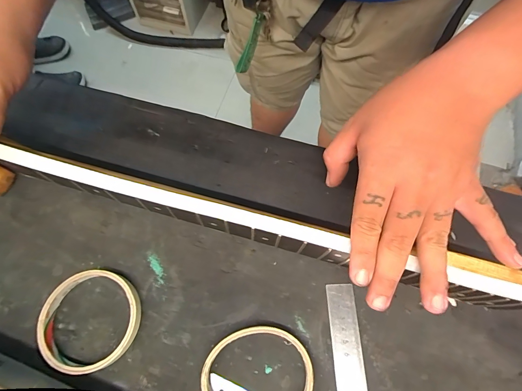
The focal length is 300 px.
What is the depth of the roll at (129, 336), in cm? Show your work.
Edges: (88, 269), (88, 374)
True size ~ 9.5 cm
Apparent size = 374 - 269 = 105 px
Distance from the camera = focal length * true size / apparent size = 300 * 9.5 / 105 = 27.1 cm
